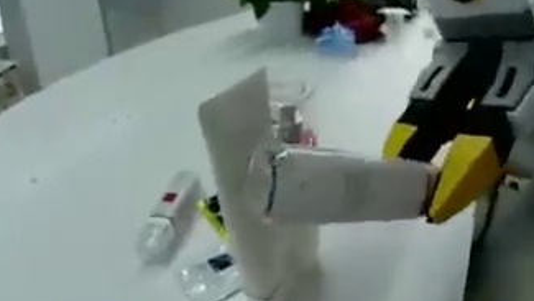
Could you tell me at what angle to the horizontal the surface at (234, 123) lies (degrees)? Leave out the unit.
81
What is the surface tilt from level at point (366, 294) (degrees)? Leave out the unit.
0
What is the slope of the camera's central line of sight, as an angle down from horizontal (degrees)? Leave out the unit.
31
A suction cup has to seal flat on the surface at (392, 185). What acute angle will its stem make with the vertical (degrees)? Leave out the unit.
70
